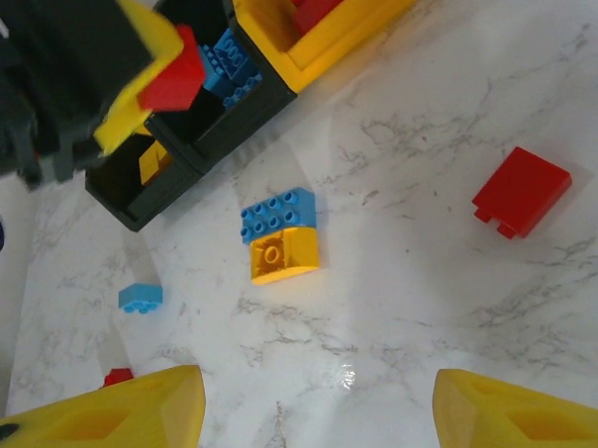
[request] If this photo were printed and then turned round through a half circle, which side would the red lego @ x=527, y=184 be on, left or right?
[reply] left
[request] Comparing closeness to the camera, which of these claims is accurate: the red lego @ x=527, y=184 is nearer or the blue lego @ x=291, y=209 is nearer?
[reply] the red lego is nearer
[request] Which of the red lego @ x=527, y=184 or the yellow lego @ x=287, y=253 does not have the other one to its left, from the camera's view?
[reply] the yellow lego
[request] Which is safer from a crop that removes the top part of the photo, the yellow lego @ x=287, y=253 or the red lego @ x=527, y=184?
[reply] the yellow lego
